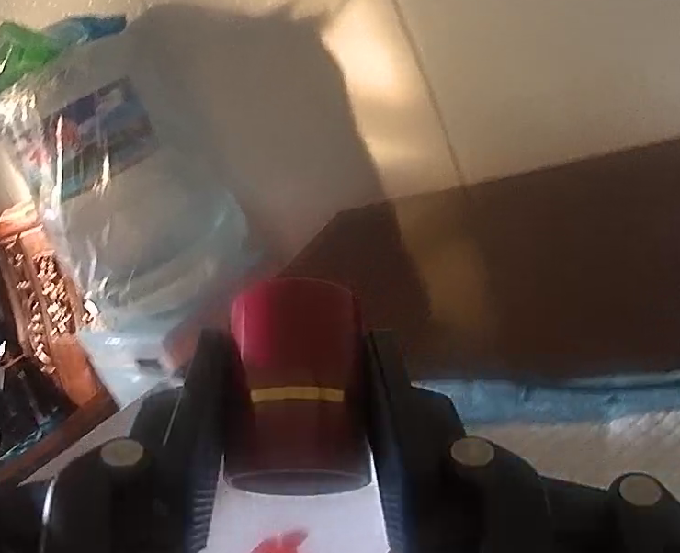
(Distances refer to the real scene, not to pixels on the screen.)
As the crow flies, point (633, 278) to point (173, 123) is 625 mm.
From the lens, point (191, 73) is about 797 mm away.
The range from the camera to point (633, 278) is 345 mm.
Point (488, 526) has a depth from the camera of 68 mm.
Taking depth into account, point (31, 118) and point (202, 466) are 693 mm apart.
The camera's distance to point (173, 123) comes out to 744 mm.
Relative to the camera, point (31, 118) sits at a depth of 624 mm.
